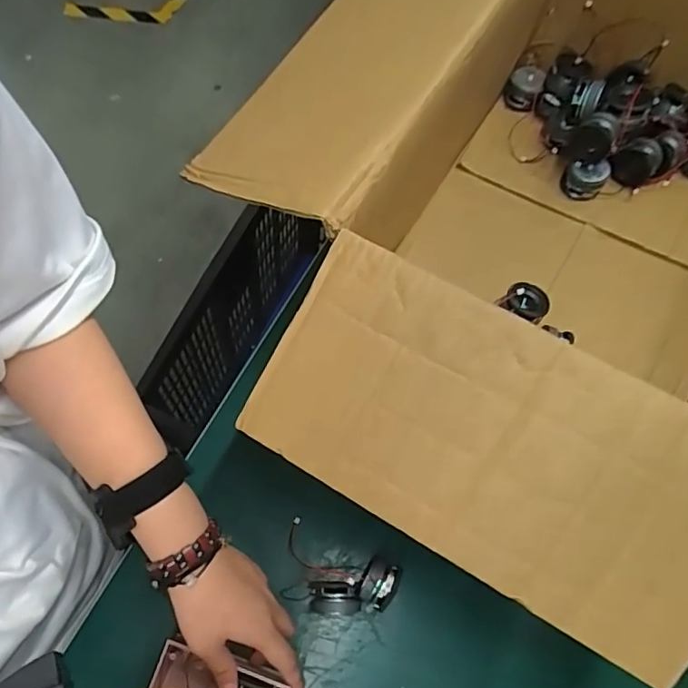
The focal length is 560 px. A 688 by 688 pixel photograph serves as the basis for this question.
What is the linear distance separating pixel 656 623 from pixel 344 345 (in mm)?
232

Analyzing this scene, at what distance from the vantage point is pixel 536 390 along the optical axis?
1.117ft

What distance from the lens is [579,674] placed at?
17.10 inches

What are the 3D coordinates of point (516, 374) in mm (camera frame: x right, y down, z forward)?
(99, 22, 344)

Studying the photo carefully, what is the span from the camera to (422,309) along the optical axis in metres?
0.356

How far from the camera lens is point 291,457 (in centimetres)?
35.9

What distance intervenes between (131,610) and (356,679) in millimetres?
200

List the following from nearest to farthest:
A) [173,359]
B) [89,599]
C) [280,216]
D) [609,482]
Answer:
1. [609,482]
2. [89,599]
3. [173,359]
4. [280,216]

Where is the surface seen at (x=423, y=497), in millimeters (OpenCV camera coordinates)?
(47, 98, 342)

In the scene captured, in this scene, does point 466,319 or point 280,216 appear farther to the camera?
point 280,216

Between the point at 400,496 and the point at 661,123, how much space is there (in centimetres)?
47.4

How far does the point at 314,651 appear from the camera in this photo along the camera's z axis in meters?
0.428

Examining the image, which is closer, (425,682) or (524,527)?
(524,527)

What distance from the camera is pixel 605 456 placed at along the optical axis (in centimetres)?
32.9

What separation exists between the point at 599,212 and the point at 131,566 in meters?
0.564

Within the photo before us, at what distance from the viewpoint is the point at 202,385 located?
111.1 cm

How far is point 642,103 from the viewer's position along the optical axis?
0.569 meters

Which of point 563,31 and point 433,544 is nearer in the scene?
point 433,544

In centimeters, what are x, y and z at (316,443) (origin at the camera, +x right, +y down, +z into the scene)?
(-2.0, 6.7, 35.6)

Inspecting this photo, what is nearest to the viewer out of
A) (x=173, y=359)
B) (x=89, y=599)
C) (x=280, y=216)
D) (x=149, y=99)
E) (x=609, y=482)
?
(x=609, y=482)

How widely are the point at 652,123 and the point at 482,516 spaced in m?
0.454

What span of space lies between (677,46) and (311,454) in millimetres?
529

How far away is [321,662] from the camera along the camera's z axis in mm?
425
